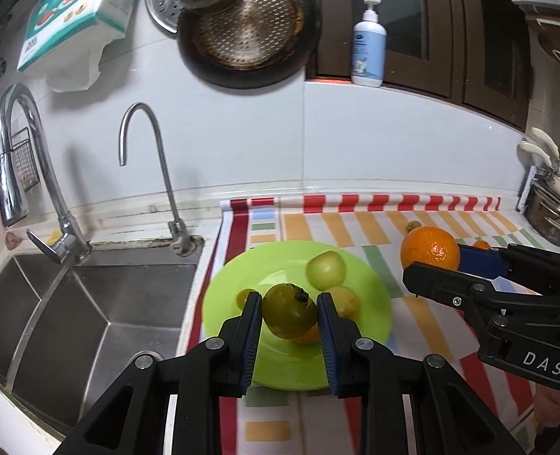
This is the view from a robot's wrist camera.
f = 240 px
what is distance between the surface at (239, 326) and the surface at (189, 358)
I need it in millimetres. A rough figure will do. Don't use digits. twenty-seven millimetres
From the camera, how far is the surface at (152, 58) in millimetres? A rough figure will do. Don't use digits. two hundred ninety-five millimetres
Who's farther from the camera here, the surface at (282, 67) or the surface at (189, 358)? the surface at (282, 67)
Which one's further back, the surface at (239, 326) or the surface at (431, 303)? the surface at (431, 303)
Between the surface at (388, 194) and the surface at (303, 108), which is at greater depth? the surface at (388, 194)
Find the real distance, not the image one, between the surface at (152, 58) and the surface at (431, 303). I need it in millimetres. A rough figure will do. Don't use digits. five hundred eighty-four millimetres
